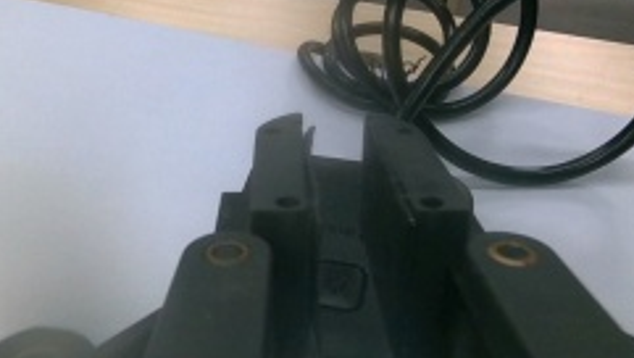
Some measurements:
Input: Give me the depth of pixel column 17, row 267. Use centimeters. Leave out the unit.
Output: 20.4
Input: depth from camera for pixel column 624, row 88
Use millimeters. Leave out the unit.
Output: 313
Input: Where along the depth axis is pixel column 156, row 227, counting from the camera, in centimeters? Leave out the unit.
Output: 21.7
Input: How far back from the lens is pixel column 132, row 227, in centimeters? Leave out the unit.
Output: 21.7
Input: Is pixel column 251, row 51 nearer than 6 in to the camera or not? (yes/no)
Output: no
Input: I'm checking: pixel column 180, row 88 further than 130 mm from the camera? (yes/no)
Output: yes
